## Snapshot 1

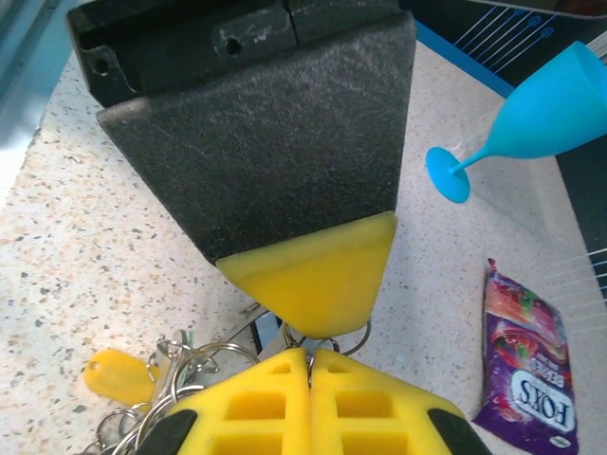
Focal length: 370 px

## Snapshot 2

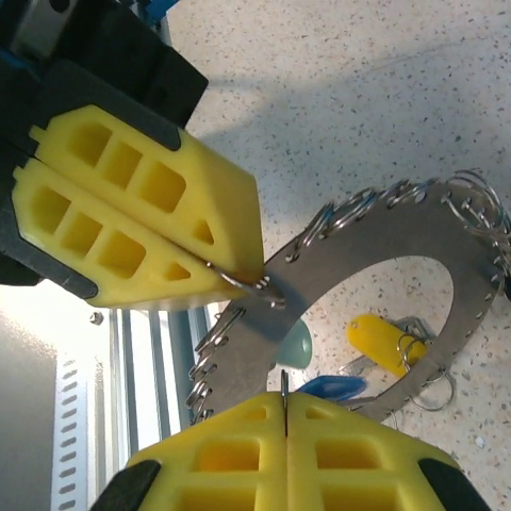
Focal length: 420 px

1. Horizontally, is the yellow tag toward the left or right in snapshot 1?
Left
